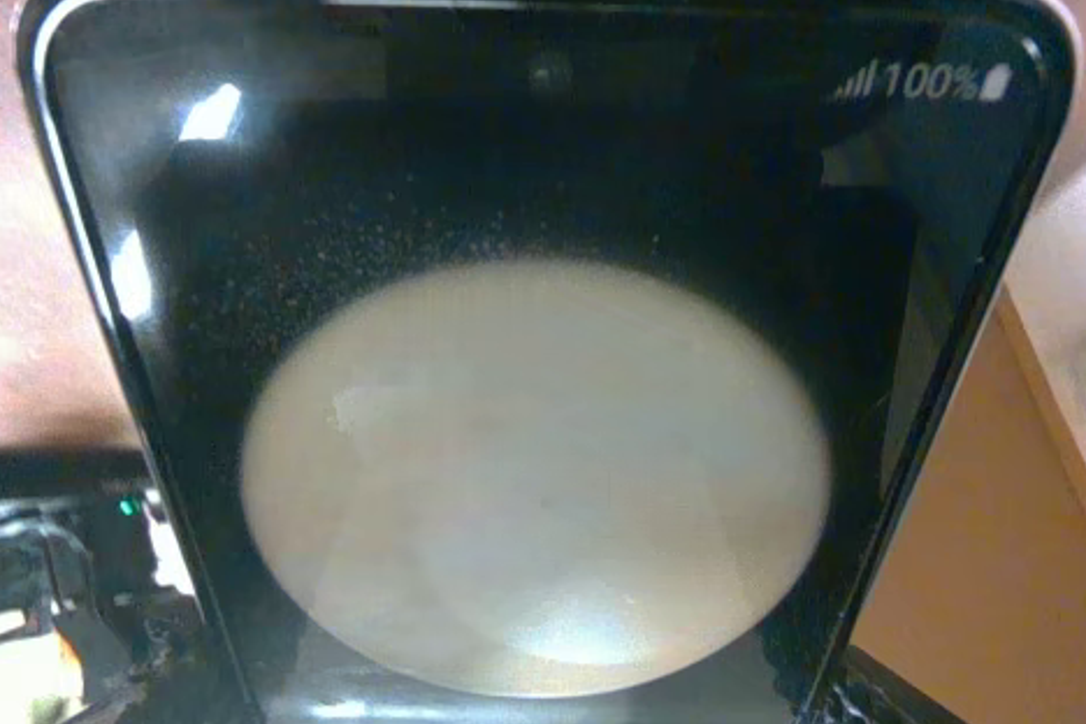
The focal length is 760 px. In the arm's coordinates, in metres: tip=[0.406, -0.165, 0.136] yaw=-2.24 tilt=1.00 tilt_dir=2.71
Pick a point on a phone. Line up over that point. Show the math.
Phone: at (316, 149)
Where the gripper would land: (534, 681)
Error right in the picture ≈ 0.001 m
Error up in the picture ≈ 0.047 m
Picture right, in the arm's axes = (cos(yaw), sin(yaw)) = (cos(-2.24), sin(-2.24)) = (-0.620, -0.784)
Picture up, in the arm's axes = (-sin(yaw), cos(yaw)) = (0.784, -0.620)
Move = error right × picture right + error up × picture up = 0.001 × (-0.620, -0.784) + 0.047 × (0.784, -0.620) = (0.036, -0.030) m
Goal = tip + move = (0.406, -0.165) + (0.036, -0.030) = (0.442, -0.195) m
Length of the move = √(0.036² + (-0.030)²) = 0.047 m
Lined up before moving (within 0.02 m)? 0.047 ≥ 0.02, so no
